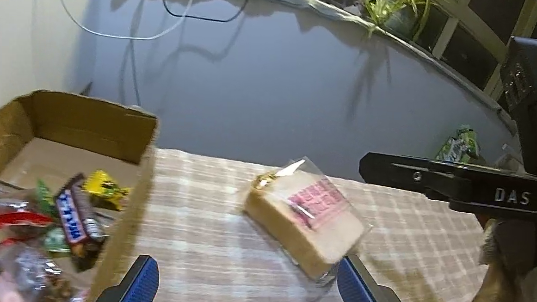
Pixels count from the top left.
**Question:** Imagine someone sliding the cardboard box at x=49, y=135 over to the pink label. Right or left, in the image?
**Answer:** right

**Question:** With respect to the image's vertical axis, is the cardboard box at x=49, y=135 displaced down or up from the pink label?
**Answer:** up

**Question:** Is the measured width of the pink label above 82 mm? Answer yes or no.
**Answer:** no

